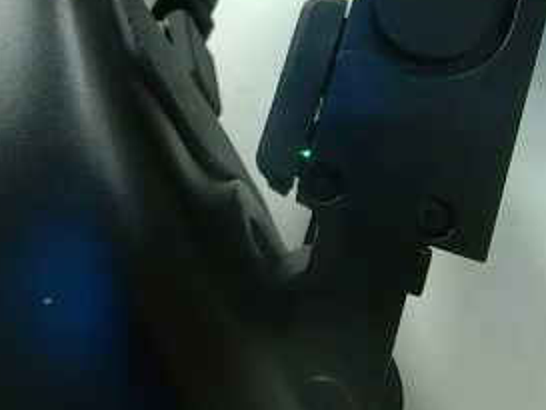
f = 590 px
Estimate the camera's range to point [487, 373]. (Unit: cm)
12.3
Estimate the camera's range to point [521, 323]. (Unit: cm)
12.3
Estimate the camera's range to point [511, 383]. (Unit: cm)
12.0
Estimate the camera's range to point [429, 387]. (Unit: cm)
12.8
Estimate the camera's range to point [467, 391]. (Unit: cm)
12.3
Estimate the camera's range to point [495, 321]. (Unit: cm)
12.6
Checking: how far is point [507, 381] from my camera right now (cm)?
12.0
